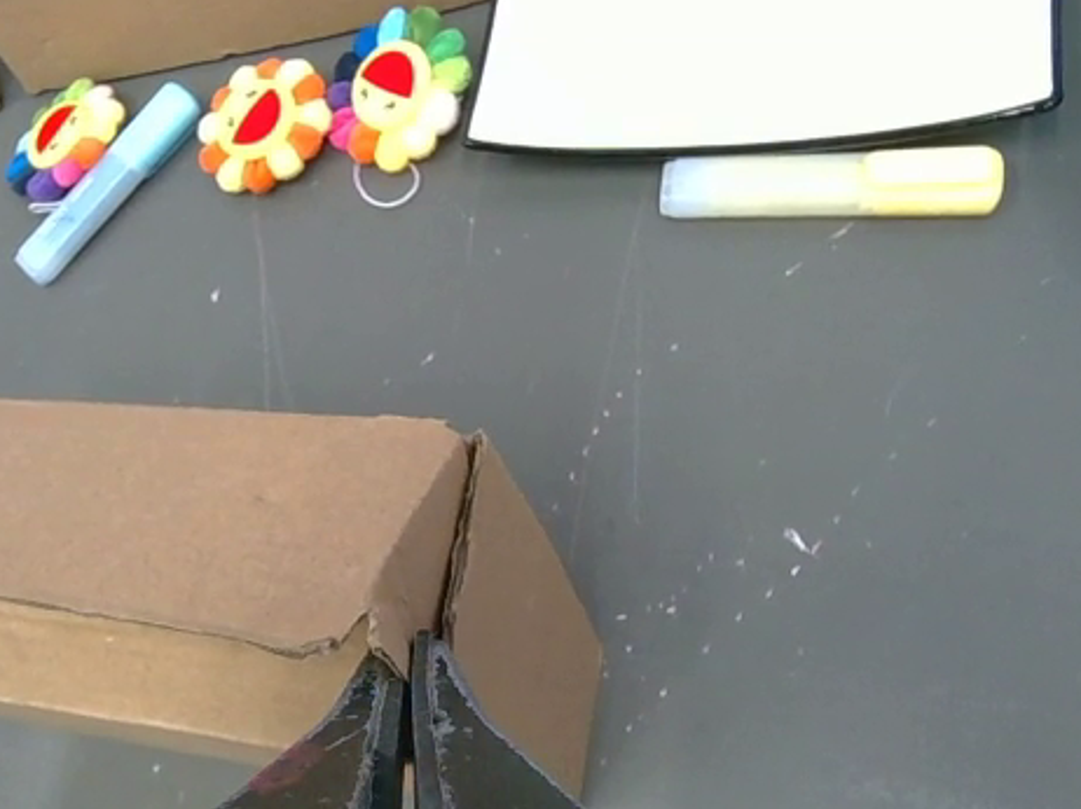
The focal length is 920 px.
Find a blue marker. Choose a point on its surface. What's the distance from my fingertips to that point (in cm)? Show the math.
Where the fingertips would meet: pixel (412, 661), depth ≈ 14.9 cm
Blue marker: pixel (157, 132), depth ≈ 43.8 cm
Ahead = object depth - fingertip depth = 43.8 - 14.9 = 28.9 cm
Right of the fingertips ≈ -13.0 cm
Down from the fingertips ≈ -21.5 cm
Total distance = √(ahead² + right² + down²) = √(28.9² + (-13.0)² + (-21.5)²) = 38.3 cm
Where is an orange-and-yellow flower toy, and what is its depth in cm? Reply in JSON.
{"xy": [265, 125], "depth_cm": 41.5}
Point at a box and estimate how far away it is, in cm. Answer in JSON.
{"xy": [178, 576], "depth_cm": 15.5}
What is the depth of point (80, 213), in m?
0.440
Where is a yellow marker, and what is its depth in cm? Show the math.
Pixel: (937, 178)
Edges: (663, 184), (1002, 181)
Apparent span = √((1002 - 663)² + (184 - 181)²) = 339 px
Real span ≈ 11.6 cm
Distance = focal length × real span / apparent span = 920 × 11.6 / 339 = 31.5 cm
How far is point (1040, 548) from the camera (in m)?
0.292
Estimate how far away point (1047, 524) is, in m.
0.294
